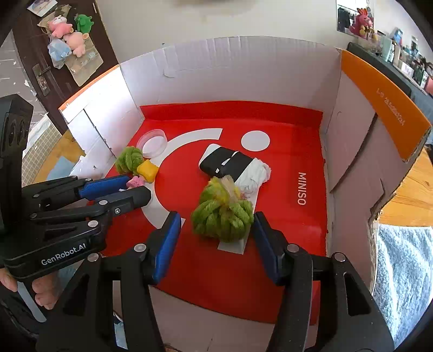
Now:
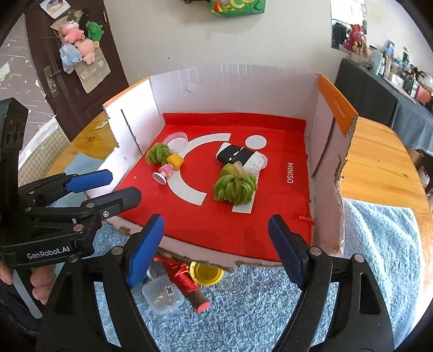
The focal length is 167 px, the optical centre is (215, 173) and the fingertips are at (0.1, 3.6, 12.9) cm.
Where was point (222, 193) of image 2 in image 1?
[201, 229]
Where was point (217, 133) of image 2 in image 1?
[204, 128]
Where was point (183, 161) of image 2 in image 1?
[157, 171]
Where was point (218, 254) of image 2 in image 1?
[196, 310]
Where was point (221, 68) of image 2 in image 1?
[206, 43]
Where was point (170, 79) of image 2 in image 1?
[143, 64]
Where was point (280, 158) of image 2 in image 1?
[289, 165]
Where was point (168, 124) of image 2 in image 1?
[147, 119]
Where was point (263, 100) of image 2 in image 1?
[265, 84]
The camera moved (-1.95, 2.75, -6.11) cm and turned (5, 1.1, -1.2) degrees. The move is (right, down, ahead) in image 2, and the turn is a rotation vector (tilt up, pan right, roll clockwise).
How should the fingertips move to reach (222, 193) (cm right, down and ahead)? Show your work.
Same point in image 1: (201, 229)
Lens distortion: small
With the camera's turn undone = (201, 229) rotated by (-5, -1.1, 1.2) degrees = (196, 246)
Shift in y = 246 - 193 = 53 px
Pixels from centre = 246 - 173 = 73 px
Depth = (focal length * move down - pixels from centre * move ahead) / shift = (167 * 2.75 - 73 * (-6.11)) / 53 = (459.25 - (-446.03)) / 53 = 905.28 / 53 = 17.1 cm
Right of the camera = (x - centre x) * depth / focal length = (222 - 215) * 17.1 / 167 = 0.7 cm
Down from the camera = (y - centre y) * depth / focal length = (193 - 173) * 17.1 / 167 = 2.0 cm
Offset = (right, down, depth) - fingertips = (0.7, 2.0, 17.1) - (0.1, 3.6, 12.9) = (0.6, -1.6, 4.2) cm
Between the fingers? no
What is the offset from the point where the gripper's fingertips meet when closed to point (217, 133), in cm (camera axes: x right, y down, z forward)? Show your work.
Same point in image 1: (204, 128)
Lens distortion: small
With the camera's turn undone = (204, 128) rotated by (-5, -1.1, 1.2) degrees = (202, 143)
Shift in x = 202 - 217 = -15 px
Pixels from centre = 202 - 215 = -13 px
Depth = (focal length * move right - pixels from centre * move ahead) / shift = (167 * (-1.95) - (-13) * (-6.11)) / (-15) = (-325.65 - 79.43) / (-15) = -405.08 / (-15) = 27.0 cm
Right of the camera = (x - centre x) * depth / focal length = (217 - 215) * 27.0 / 167 = 0.3 cm
Down from the camera = (y - centre y) * depth / focal length = (133 - 173) * 27.0 / 167 = -6.5 cm
Offset = (right, down, depth) - fingertips = (0.3, -6.5, 27.0) - (0.1, 3.6, 12.9) = (0.2, -10.1, 14.1) cm
Between the fingers? no
